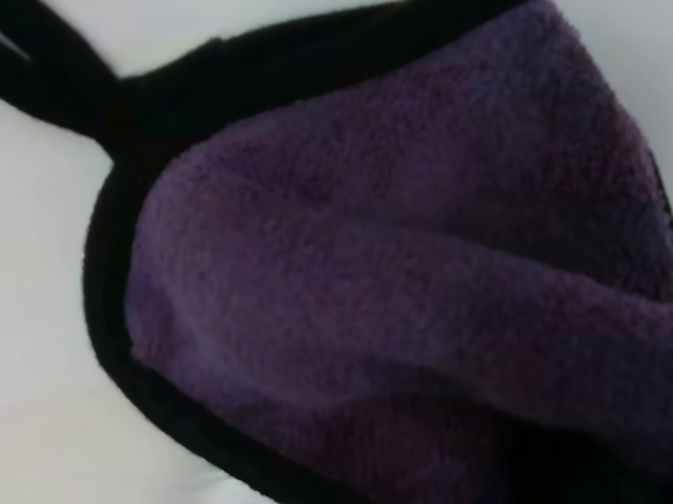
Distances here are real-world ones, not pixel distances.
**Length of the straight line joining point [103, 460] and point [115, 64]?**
8.1cm

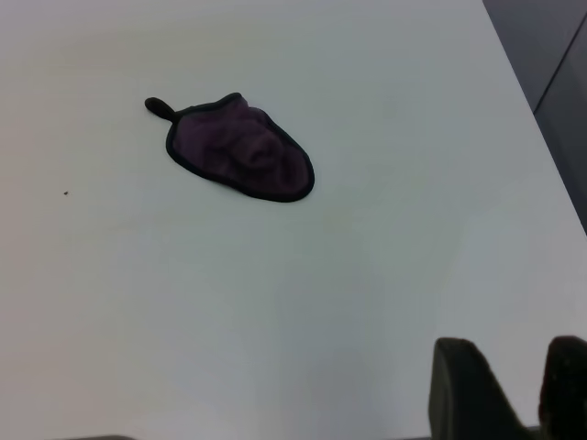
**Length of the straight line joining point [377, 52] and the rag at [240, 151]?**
25.0cm

